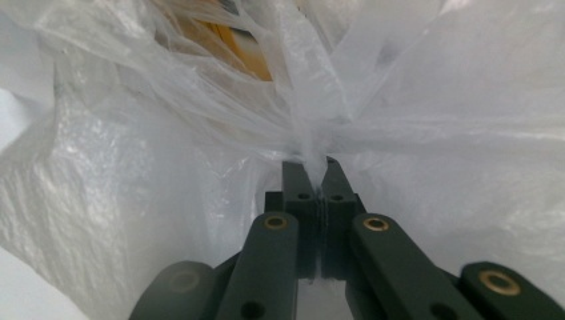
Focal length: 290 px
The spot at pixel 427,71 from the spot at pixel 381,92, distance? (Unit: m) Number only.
0.029

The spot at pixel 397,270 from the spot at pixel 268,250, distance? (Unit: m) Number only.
0.026

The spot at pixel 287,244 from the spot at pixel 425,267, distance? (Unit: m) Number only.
0.028

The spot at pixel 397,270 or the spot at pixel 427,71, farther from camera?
spot at pixel 427,71

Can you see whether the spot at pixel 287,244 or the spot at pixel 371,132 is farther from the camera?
spot at pixel 371,132

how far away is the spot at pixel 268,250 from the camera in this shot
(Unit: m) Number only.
0.061

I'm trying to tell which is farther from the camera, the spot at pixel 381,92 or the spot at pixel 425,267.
spot at pixel 381,92

